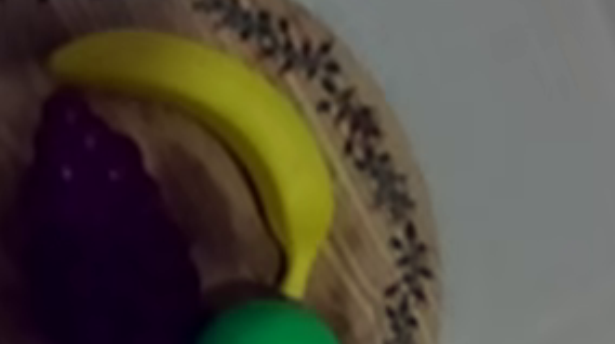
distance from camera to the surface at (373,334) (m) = 0.381
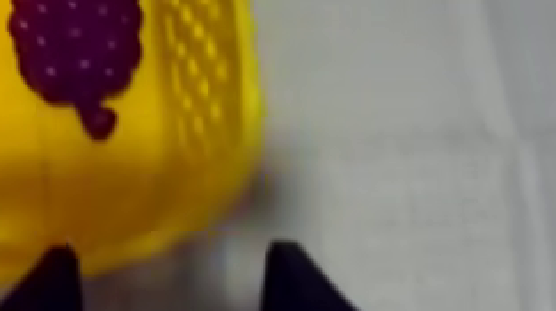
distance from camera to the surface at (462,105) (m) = 0.396
